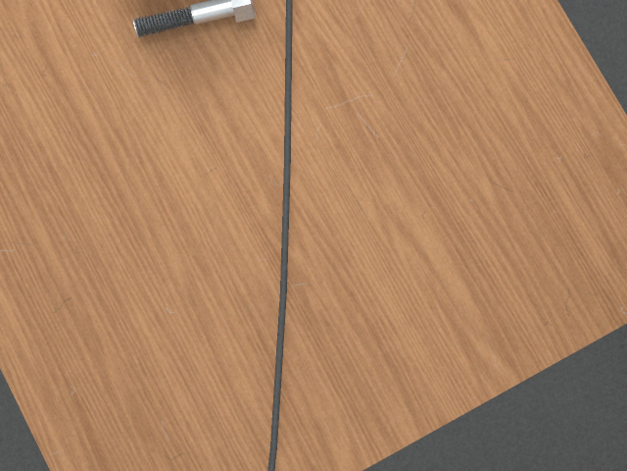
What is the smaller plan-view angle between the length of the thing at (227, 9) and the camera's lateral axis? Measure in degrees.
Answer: approx. 14 deg
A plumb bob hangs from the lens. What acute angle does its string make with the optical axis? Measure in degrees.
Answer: approx. 7 deg
